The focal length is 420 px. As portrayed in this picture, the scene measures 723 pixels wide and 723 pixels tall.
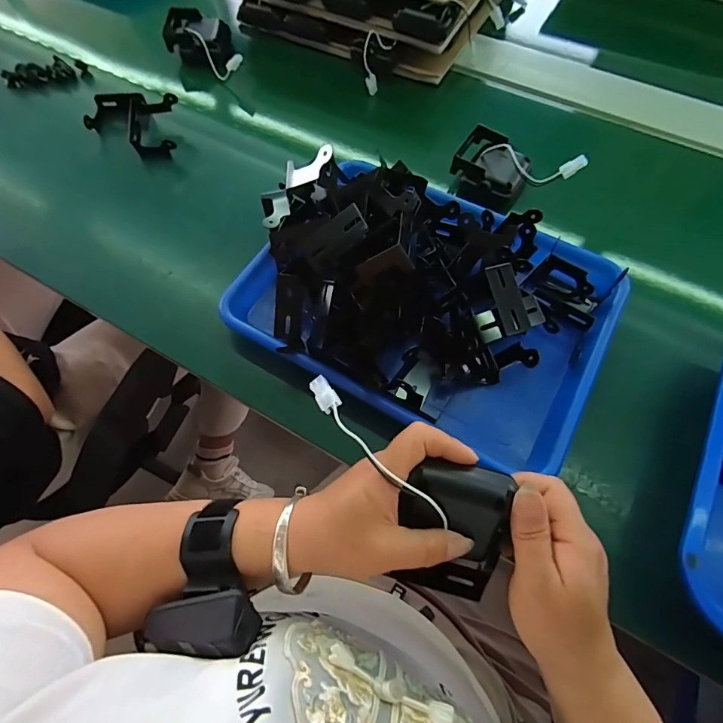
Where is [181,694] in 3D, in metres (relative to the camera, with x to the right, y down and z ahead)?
(-0.085, 0.158, 0.200)

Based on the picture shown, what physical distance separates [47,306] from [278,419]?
0.665 m

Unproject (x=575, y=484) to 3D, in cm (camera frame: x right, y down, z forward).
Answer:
(17.8, 10.3, 35.2)

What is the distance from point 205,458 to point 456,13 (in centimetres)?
88.2

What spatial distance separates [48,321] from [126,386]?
0.371 meters

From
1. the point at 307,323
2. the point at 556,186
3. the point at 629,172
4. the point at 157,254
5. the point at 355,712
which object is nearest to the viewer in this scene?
the point at 355,712

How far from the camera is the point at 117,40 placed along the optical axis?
1954 mm

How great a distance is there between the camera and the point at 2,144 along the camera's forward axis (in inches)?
21.76

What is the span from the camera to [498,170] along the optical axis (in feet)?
1.607

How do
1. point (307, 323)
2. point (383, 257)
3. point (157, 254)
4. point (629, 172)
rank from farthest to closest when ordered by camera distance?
point (629, 172)
point (157, 254)
point (307, 323)
point (383, 257)

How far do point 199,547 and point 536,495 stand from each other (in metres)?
0.212

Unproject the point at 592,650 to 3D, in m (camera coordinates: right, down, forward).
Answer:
(0.126, 0.157, 0.230)

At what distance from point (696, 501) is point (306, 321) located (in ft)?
1.112

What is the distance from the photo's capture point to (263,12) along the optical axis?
61.7 cm

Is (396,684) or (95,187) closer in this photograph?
(396,684)

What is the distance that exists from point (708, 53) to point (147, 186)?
985 mm

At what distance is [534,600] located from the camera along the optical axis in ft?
0.782

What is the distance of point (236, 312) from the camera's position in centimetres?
40.7

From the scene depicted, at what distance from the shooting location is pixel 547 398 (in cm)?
37.9

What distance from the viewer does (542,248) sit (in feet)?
1.337

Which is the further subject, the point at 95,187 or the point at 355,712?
the point at 95,187

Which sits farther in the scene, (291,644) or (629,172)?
(629,172)

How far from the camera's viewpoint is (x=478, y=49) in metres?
0.594
